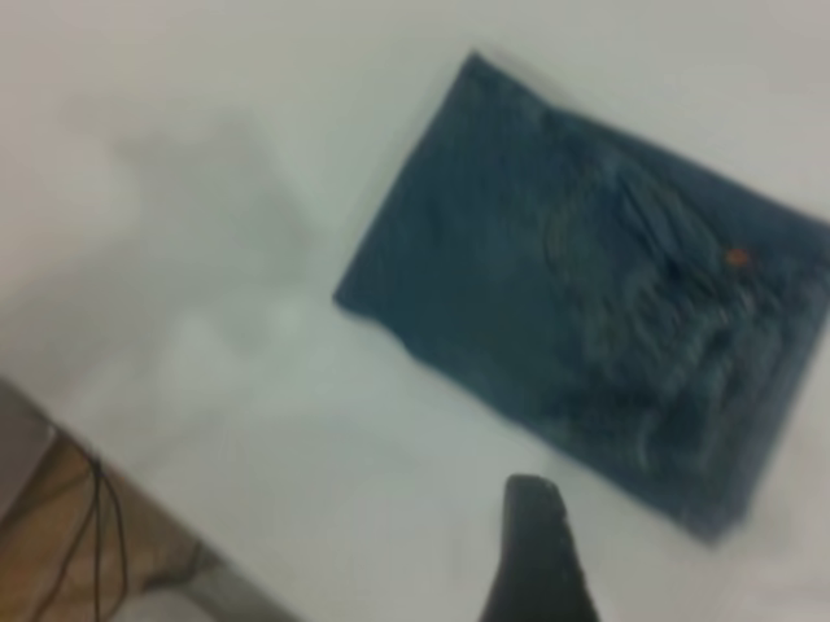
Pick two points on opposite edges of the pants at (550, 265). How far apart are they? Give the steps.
Physical size ~ 27.2 cm
Edge pixels: (395, 180), (792, 397)
Apparent size = sqrt((792 - 395)**2 + (397 - 180)**2) = 452 px
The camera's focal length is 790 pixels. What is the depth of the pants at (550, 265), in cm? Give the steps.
Depth = focal length * physical size / apparent size = 790 * 27.2 / 452 = 47.5 cm
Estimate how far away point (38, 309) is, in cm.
56.3
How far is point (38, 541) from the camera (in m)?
1.348
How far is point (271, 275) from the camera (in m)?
0.534
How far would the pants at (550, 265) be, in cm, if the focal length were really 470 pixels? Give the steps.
Depth = focal length * physical size / apparent size = 470 * 27.2 / 452 = 28.3 cm
